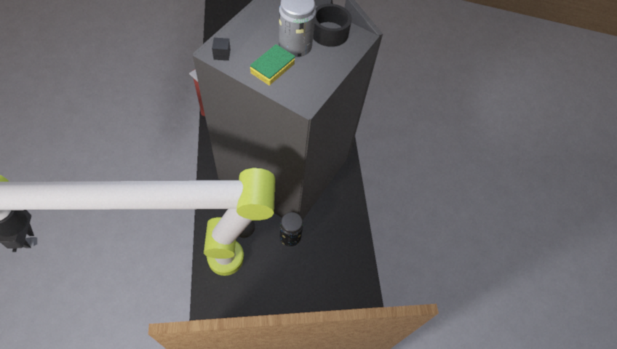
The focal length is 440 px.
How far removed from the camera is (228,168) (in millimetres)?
1368

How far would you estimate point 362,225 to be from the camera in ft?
4.694

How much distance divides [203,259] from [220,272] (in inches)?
3.30

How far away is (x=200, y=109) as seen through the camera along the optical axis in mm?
1585

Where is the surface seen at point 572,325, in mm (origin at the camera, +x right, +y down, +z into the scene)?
(1265, 724, 2127)

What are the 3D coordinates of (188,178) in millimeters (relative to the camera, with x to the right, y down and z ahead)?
(-644, 22, 2388)

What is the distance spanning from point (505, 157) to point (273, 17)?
1982 mm

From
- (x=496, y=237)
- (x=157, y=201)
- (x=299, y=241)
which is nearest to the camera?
(x=157, y=201)

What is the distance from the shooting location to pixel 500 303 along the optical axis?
7.078 feet

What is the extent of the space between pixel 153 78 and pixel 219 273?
5.929 ft

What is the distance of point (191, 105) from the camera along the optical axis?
264.0 cm

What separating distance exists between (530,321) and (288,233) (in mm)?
1491

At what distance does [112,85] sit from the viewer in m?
2.673

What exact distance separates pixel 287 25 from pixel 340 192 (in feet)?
2.235

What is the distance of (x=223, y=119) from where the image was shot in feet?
3.765

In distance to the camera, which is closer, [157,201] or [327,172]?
[157,201]

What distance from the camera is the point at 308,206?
1.385m

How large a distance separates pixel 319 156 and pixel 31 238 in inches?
32.41

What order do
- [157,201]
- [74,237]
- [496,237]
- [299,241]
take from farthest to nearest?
[496,237], [74,237], [299,241], [157,201]

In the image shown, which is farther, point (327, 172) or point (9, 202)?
point (327, 172)

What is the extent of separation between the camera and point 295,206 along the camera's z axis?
129.5 cm

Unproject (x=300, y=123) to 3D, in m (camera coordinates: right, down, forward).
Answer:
(-0.016, -0.111, 0.958)
